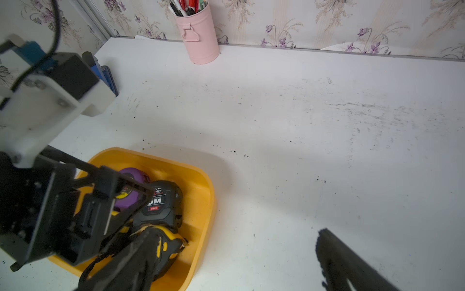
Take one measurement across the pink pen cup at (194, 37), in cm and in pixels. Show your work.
Actual size ≈ 8.5 cm
Opposite edges: (183, 42), (214, 30)
Size in pixels = √((214 − 183)² + (42 − 30)²) = 33 px
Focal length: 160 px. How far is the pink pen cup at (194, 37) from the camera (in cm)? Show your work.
Distance = focal length × actual size / size in pixels = 160 × 8.5 / 33 = 41.2 cm
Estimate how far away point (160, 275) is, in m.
0.225
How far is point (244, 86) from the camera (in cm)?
40.8
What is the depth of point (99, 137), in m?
0.395
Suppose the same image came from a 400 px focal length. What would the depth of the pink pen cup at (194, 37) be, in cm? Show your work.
Distance = focal length × actual size / size in pixels = 400 × 8.5 / 33 = 103.0 cm
